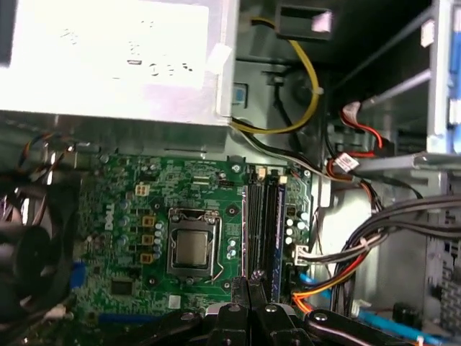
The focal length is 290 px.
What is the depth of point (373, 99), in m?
0.22
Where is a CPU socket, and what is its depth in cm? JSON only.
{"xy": [194, 230], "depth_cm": 28.3}
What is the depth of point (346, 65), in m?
0.29
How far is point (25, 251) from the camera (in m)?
0.18
